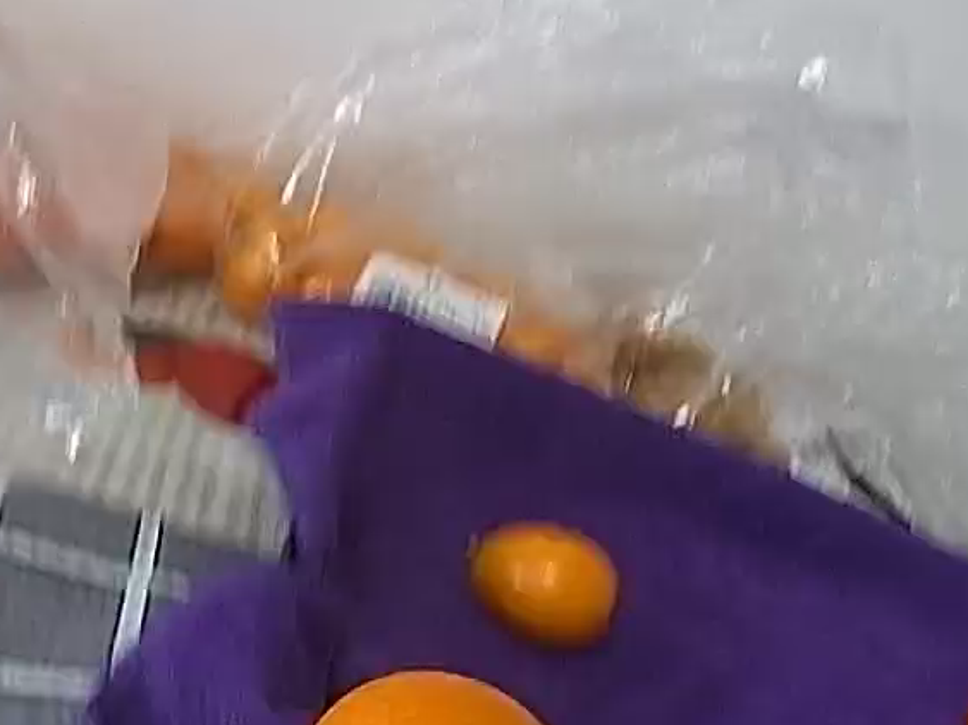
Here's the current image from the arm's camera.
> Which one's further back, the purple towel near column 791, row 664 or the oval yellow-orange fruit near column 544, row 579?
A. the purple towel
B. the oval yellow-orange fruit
A. the purple towel
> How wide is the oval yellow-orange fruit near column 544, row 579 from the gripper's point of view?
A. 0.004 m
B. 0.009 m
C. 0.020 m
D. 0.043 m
D. 0.043 m
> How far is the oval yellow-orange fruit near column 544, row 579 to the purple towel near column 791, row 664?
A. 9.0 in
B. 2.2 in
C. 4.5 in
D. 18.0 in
C. 4.5 in
